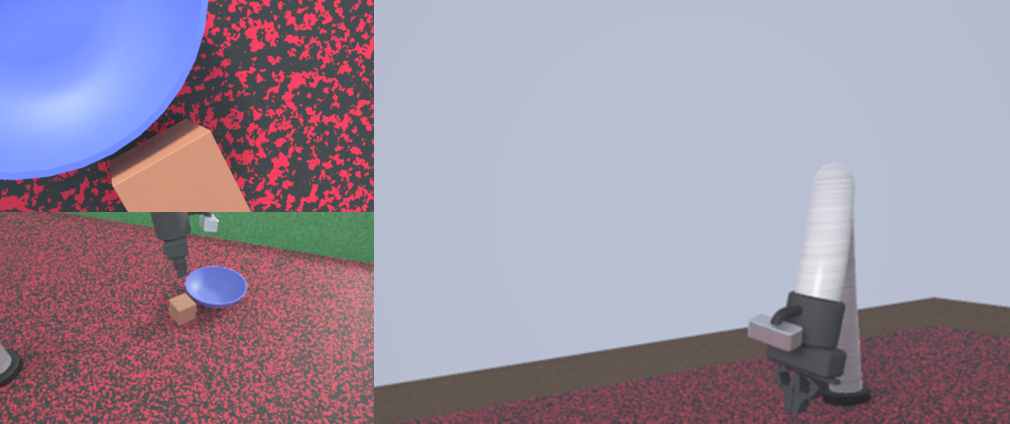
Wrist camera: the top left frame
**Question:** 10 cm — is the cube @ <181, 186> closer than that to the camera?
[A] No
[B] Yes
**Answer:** [A] No

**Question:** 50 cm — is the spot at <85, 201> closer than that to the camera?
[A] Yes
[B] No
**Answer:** [A] Yes

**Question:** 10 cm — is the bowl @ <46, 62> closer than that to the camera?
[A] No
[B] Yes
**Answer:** [A] No

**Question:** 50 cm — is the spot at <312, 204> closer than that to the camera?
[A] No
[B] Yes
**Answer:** [B] Yes

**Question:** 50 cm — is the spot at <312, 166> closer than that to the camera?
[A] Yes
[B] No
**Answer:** [A] Yes

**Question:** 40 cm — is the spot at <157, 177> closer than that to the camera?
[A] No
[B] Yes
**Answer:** [B] Yes

